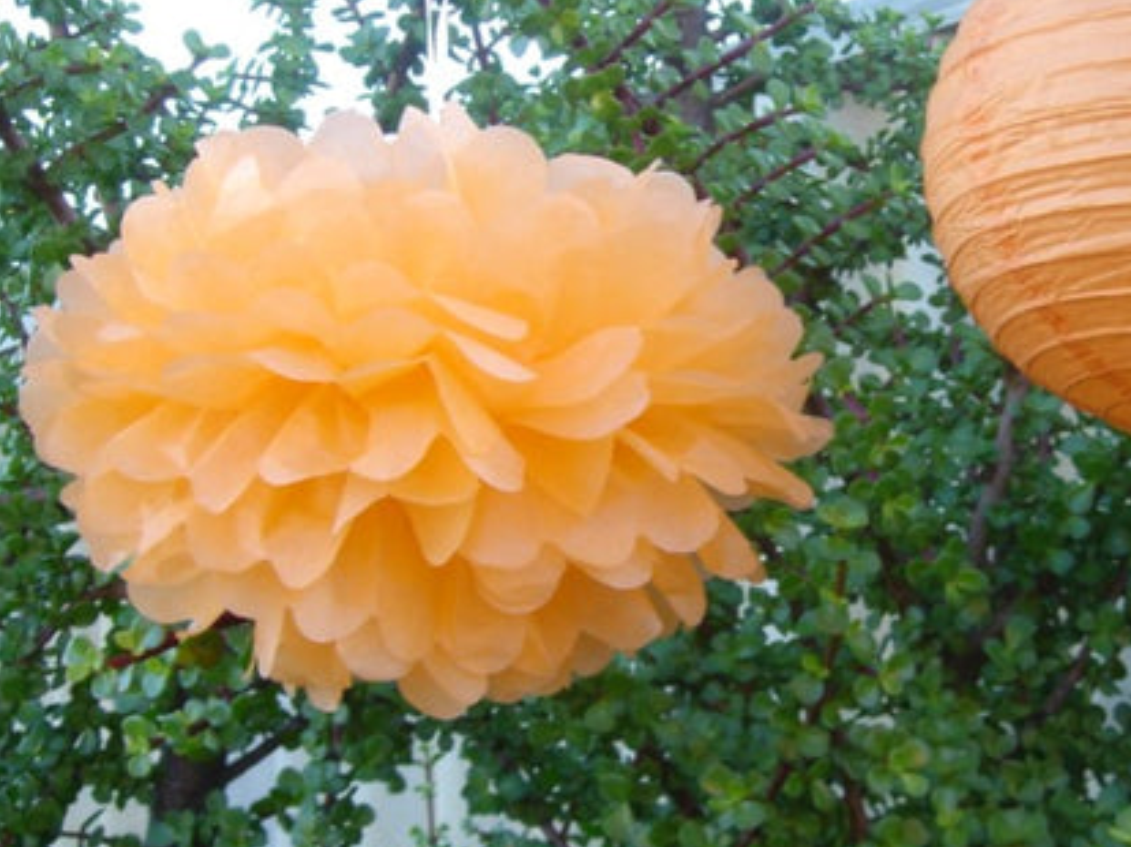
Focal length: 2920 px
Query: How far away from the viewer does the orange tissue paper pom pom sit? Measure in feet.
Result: 4.3 feet
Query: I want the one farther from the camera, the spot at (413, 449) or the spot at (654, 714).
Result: The spot at (654, 714)
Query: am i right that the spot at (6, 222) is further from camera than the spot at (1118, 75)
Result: Yes
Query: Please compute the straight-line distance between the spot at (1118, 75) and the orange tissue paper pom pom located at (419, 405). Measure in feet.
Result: 1.2 feet
